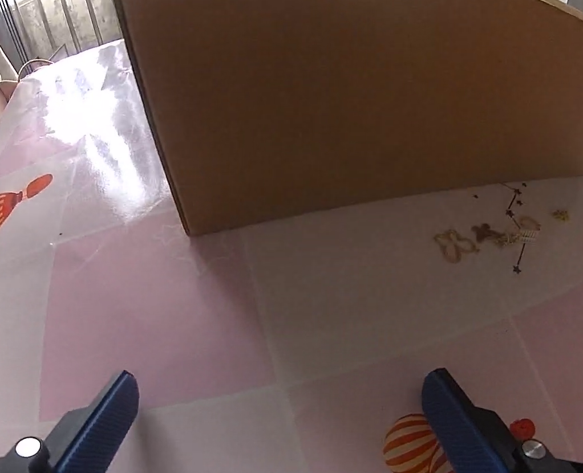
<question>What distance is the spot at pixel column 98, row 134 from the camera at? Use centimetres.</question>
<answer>approximately 22.0 cm</answer>
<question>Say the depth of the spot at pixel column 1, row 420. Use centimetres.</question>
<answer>approximately 9.4 cm</answer>
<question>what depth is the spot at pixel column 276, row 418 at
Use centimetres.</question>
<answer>approximately 10.4 cm</answer>
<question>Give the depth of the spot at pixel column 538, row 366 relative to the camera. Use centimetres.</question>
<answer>approximately 11.1 cm</answer>
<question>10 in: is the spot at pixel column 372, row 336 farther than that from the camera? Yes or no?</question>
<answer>no</answer>
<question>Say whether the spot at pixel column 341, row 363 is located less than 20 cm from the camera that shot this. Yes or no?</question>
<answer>yes</answer>
